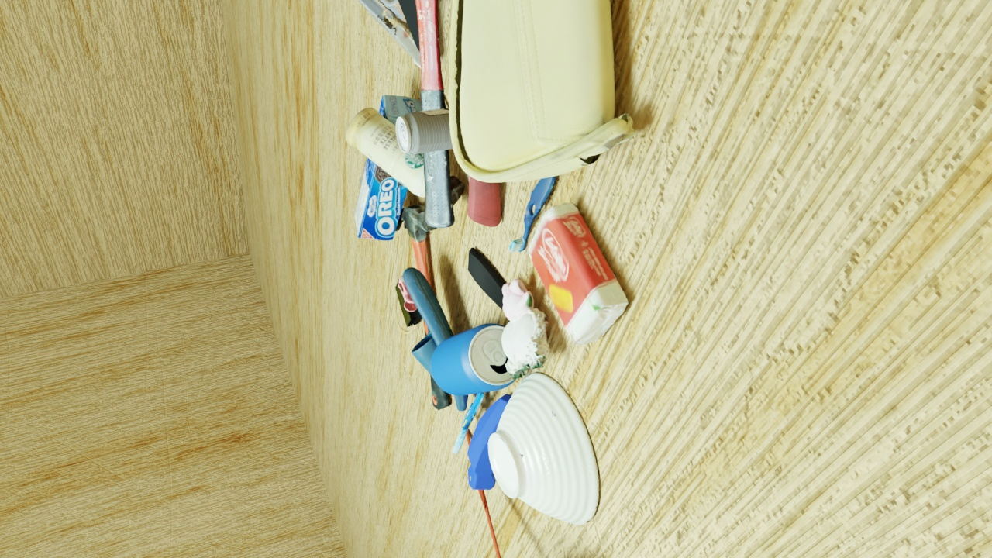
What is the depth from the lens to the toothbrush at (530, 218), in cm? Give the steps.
Edges: (548, 177), (513, 251)
True size across the line of sight ≈ 8.5 cm
Size in pixels = √((548 − 513)² + (251 − 177)²) = 82 px
Focal length ≈ 710 px
Depth = focal length × true size ÷ size in pixels = 710 × 8.5 ÷ 82 = 73.6 cm
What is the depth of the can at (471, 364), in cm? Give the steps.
Edges: (430, 371), (505, 356)
True size across the line of sight ≈ 9.6 cm
Size in pixels = √((505 − 430)² + (371 − 356)²) = 76 px
Depth = focal length × true size ÷ size in pixels = 710 × 9.6 ÷ 76 = 89.7 cm
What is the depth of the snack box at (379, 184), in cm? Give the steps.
Edges: (403, 96), (373, 239)
True size across the line of sight ≈ 21.1 cm
Size in pixels = √((403 − 373)² + (239 − 96)²) = 146 px
Depth = focal length × true size ÷ size in pixels = 710 × 21.1 ÷ 146 = 102.6 cm
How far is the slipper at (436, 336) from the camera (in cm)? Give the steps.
Edges: (407, 269), (466, 406)
True size across the line of sight ≈ 20.9 cm
Size in pixels = √((466 − 407)² + (406 − 269)²) = 149 px
Depth = focal length × true size ÷ size in pixels = 710 × 20.9 ÷ 149 = 99.6 cm
